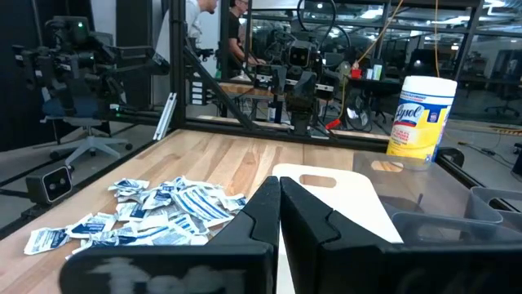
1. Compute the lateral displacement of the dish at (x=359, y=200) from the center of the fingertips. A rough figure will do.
right 5 inches
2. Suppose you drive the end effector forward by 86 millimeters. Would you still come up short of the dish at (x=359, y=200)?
yes
